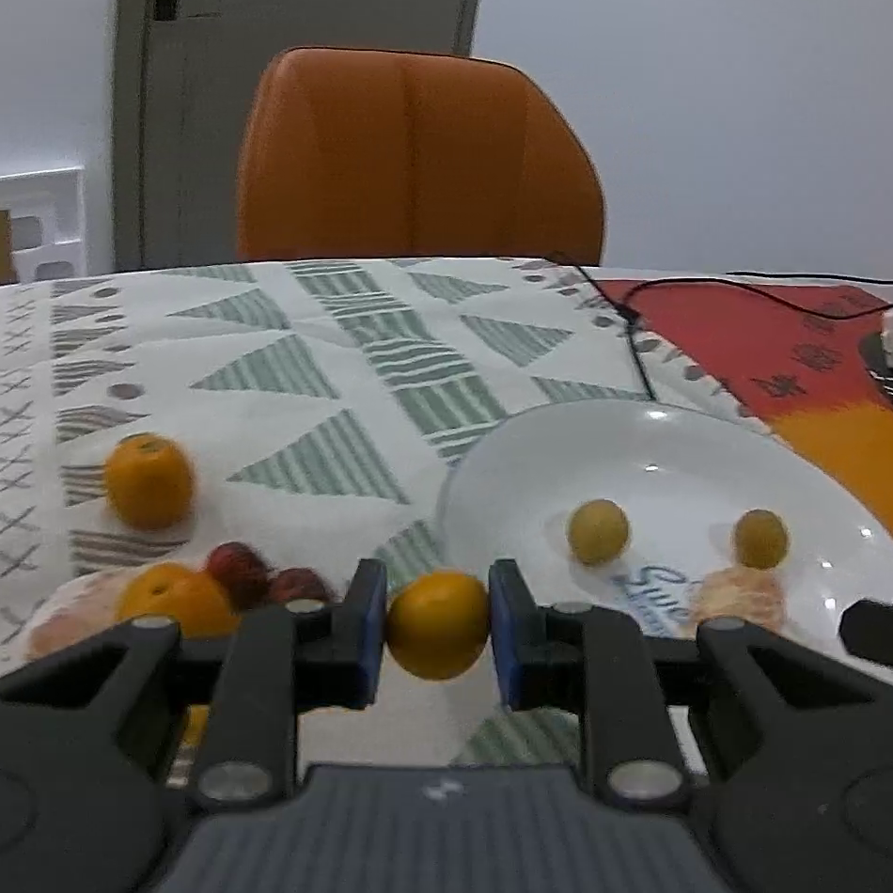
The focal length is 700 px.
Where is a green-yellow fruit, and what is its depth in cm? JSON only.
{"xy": [596, 527], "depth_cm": 27.2}
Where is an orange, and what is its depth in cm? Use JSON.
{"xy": [147, 472], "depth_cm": 25.8}
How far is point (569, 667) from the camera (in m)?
0.097
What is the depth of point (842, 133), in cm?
78.8
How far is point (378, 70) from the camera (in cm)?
75.8
